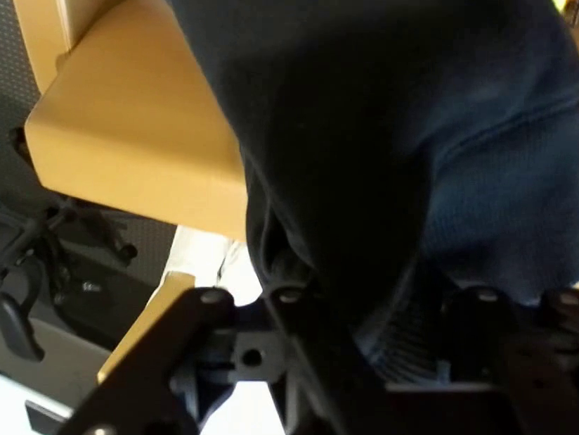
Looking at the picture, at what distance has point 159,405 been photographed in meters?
0.091

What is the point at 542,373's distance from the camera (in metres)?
0.093

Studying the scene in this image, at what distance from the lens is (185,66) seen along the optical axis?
2.737 ft

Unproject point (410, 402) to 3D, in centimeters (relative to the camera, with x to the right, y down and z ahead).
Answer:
(2.2, 3.3, 9.3)

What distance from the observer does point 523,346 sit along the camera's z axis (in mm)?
100

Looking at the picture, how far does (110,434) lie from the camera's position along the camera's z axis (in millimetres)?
84

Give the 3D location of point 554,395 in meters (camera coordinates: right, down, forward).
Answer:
(0.044, 0.030, 0.087)

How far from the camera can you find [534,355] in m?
0.098

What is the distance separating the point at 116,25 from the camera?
90.3 cm

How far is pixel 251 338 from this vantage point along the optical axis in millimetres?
118

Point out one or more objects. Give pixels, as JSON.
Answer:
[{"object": "ribbed band", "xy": [509, 204]}]

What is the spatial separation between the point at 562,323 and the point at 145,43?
2.854 feet
